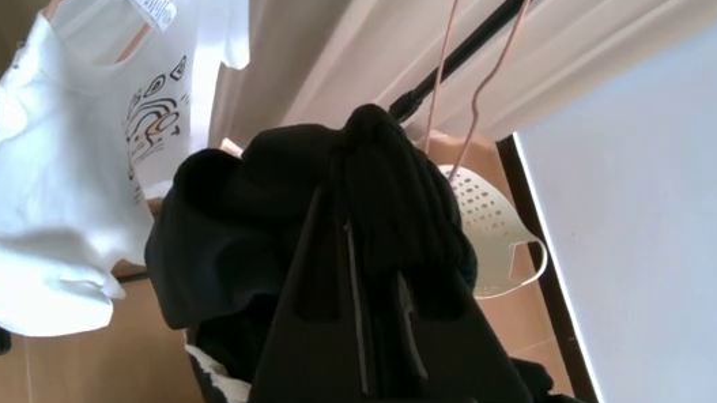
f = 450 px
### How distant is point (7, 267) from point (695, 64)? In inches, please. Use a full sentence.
The estimated distance from point (7, 267) to point (695, 64) is 58.4 in.

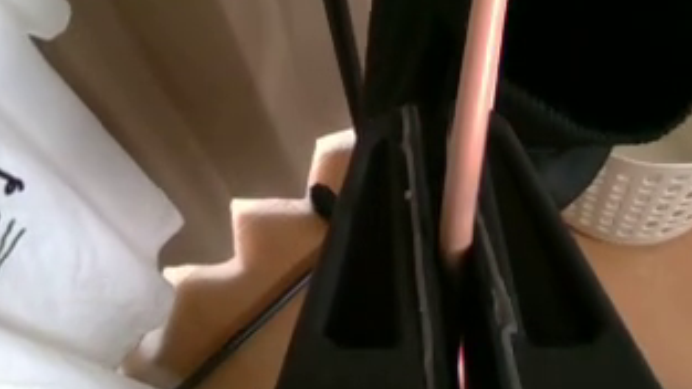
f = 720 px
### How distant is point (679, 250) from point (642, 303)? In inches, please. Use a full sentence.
The estimated distance from point (679, 250) to point (642, 303) is 4.4 in.

